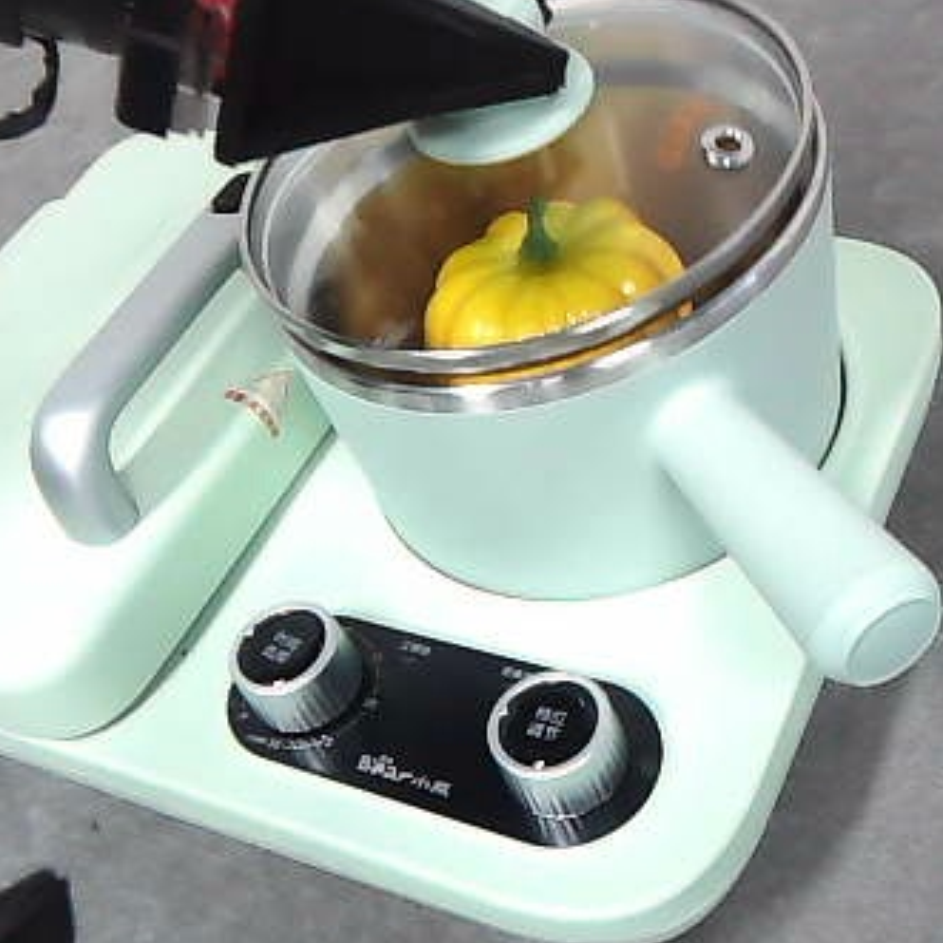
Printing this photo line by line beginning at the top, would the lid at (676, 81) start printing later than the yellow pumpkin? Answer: no
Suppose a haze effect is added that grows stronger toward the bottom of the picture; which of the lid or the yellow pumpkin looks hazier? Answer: the yellow pumpkin
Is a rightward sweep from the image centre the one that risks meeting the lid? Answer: yes
